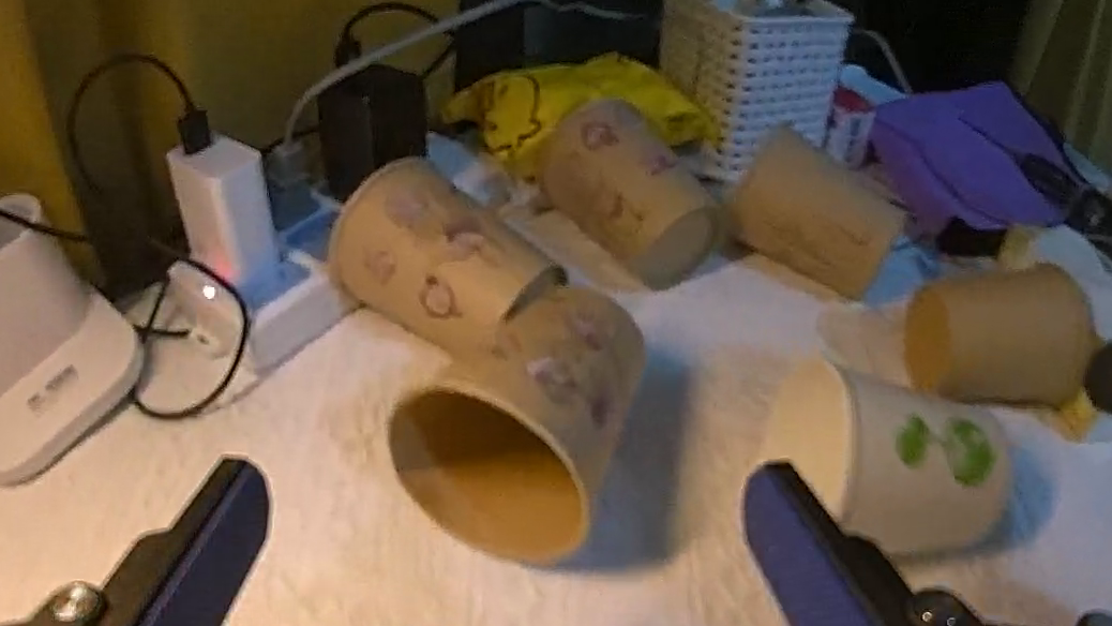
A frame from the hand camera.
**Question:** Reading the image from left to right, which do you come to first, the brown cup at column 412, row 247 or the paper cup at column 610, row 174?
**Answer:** The brown cup

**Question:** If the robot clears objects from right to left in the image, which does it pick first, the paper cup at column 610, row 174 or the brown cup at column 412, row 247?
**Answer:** The paper cup

